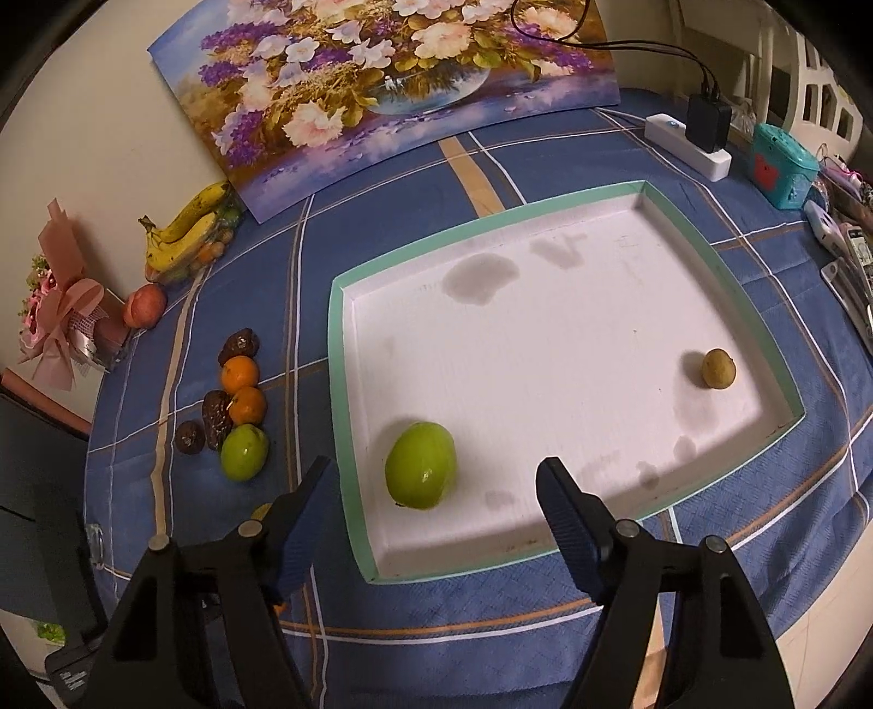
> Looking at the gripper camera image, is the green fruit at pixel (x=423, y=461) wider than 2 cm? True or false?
true
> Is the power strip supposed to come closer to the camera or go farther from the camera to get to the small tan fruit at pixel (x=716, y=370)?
closer
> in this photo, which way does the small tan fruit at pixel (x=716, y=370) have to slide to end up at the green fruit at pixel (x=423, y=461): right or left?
left
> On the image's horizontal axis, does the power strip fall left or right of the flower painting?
right
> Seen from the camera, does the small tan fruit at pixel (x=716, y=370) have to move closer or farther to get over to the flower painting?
farther
